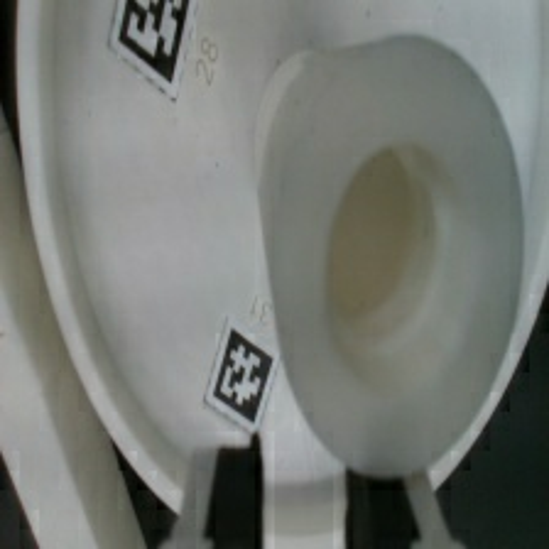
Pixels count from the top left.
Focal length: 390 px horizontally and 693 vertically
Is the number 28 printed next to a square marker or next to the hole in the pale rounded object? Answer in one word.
Marker
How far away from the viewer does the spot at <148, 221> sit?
The depth is 16.3 centimetres.
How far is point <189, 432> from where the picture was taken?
Close to 18.2 centimetres.
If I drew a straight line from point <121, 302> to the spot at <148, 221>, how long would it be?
My estimate is 2.4 centimetres.
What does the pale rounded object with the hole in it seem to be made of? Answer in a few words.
Smooth plastic or rubber
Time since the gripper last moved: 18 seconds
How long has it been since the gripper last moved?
It has been 18 seconds since the gripper last moved.
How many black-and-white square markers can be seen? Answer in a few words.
Two markers
